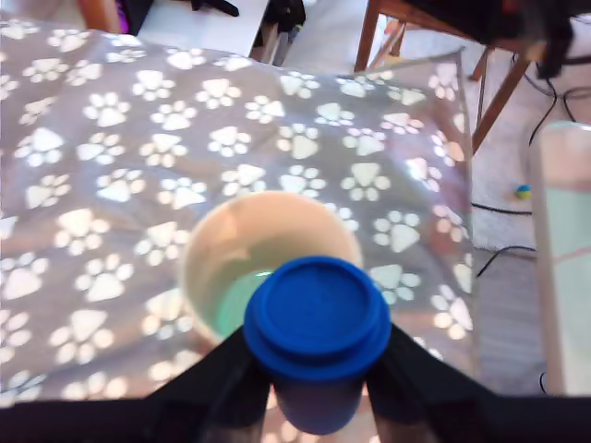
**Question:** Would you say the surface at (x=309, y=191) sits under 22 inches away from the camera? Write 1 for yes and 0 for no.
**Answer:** 1

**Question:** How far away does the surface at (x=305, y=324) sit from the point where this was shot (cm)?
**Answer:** The camera is 8.9 centimeters from the surface at (x=305, y=324).

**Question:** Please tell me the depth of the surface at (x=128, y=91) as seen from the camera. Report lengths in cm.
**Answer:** Around 33.9 centimeters.

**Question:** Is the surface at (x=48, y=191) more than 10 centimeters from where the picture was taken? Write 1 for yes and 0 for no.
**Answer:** 1

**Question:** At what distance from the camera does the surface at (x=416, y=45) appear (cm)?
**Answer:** The depth is 163.3 centimeters.

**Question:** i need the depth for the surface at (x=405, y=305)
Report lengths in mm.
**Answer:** About 256 millimeters.

